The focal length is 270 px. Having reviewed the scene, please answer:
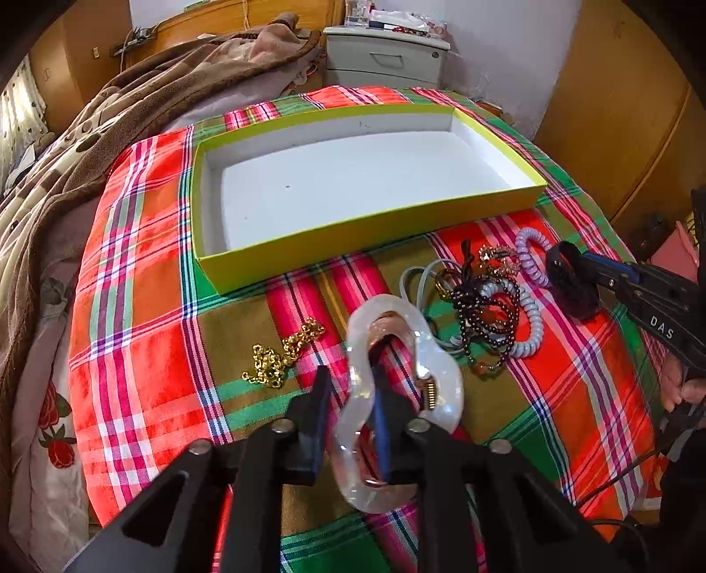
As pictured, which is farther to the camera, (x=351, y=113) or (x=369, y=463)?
(x=351, y=113)

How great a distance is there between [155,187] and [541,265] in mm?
352

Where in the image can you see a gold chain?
(283, 353)

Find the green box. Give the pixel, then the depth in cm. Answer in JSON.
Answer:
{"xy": [353, 229], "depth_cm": 14.3}

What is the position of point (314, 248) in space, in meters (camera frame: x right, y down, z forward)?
(-0.019, -0.030, 0.145)

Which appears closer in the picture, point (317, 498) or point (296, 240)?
point (317, 498)

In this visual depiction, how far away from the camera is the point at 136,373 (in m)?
0.12

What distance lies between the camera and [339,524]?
0.311 feet

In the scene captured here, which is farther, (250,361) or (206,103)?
(206,103)

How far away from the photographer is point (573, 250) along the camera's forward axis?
0.482 feet

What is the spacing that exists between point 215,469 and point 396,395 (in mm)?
68

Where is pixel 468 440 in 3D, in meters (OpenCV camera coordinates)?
(0.061, 0.070, 0.116)

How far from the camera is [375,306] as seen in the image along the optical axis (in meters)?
0.12

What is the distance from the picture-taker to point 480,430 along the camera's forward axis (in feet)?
0.39

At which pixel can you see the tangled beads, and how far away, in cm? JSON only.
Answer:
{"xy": [486, 309], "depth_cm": 13.4}

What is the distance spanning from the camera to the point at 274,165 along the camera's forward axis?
8.12 inches

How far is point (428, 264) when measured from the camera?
0.16 m

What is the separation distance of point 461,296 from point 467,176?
15.3 cm

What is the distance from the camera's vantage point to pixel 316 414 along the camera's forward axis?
3.41 inches

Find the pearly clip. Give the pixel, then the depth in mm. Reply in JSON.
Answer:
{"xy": [397, 397], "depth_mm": 96}

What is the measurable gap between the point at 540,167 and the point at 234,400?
15.80 inches
